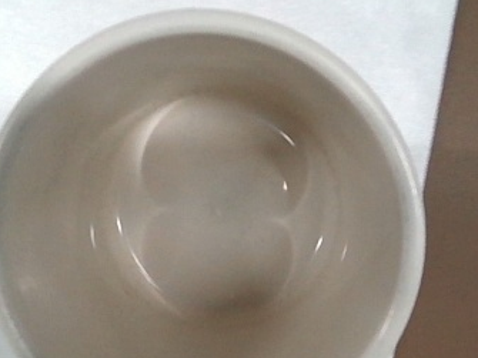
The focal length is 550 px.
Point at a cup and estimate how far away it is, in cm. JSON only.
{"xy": [200, 223], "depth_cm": 19.5}
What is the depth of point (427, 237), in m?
0.340
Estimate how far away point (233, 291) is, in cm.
19.7
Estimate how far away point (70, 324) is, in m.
0.143
